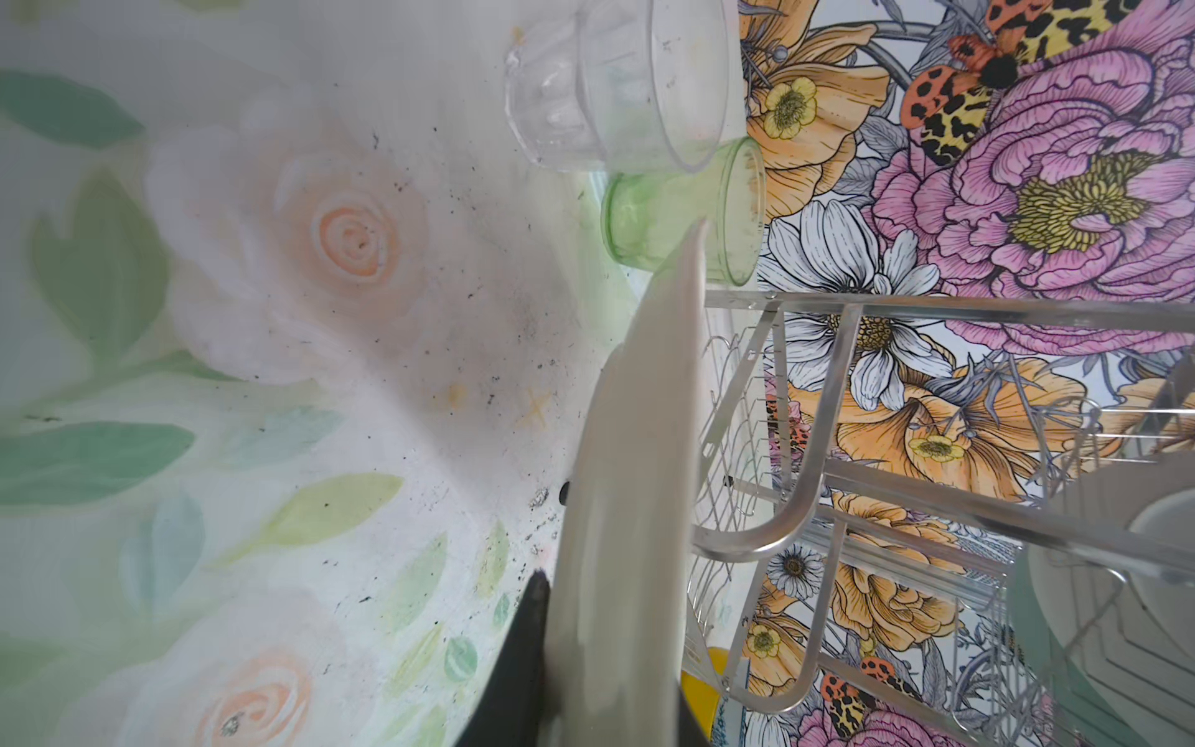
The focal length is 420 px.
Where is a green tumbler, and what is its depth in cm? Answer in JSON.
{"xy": [653, 206], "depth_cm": 25.9}
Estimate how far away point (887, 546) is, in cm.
86.9
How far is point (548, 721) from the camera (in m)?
0.064
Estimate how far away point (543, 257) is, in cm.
25.2
